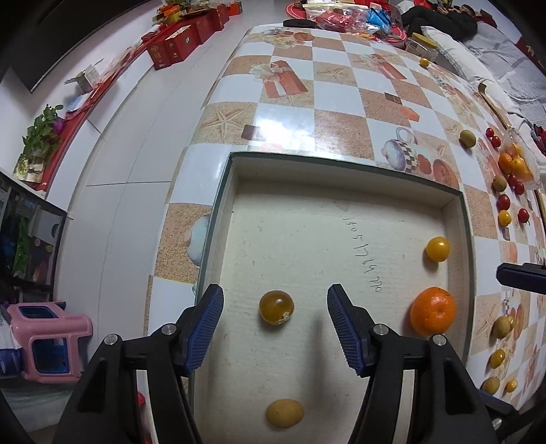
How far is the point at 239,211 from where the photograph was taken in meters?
0.169

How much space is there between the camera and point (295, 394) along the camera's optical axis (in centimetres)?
12.4

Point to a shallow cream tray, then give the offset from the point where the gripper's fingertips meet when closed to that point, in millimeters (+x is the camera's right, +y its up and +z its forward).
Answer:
[307, 239], offset (25, 30, 29)

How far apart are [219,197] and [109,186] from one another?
3.819 ft

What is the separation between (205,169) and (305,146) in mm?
98

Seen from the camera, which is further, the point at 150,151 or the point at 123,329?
the point at 150,151

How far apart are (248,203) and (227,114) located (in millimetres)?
114

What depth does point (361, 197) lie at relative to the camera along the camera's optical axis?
0.168m

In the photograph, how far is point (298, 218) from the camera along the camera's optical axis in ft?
0.540

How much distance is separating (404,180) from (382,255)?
0.211 feet

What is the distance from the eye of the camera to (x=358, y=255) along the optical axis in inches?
6.06

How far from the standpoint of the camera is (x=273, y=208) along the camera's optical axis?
16.8 cm

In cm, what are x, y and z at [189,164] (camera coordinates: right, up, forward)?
(-8.2, 6.6, 18.4)

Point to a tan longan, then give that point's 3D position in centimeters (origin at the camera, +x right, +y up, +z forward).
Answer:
(285, 413), at (0.7, -12.2, 10.3)

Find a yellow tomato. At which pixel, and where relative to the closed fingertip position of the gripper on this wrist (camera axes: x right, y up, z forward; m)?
(436, 249), offset (0.134, 0.021, 0.006)

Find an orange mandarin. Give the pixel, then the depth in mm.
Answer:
(433,310), 111 mm

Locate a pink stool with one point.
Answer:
[47, 341]

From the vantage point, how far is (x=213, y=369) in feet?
0.435

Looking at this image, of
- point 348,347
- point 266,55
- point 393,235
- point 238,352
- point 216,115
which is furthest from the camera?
point 266,55

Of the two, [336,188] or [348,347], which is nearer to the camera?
[348,347]

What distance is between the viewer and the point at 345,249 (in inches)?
6.13

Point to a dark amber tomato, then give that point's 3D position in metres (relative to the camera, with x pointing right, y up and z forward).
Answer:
(276, 307), at (0.001, -0.047, 0.128)

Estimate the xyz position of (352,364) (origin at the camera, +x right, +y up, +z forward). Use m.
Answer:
(0.032, -0.054, 0.070)
